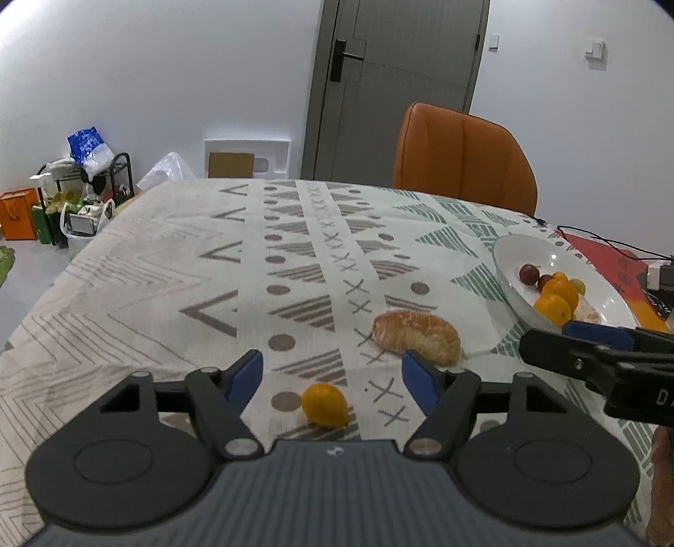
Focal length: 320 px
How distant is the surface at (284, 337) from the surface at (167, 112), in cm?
168.2 cm

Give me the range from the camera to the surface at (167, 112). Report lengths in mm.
1324 mm

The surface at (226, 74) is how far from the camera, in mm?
1269 mm

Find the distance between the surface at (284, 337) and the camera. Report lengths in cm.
21.9 cm

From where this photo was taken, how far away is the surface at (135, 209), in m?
0.347 m

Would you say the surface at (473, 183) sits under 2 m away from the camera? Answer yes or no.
yes

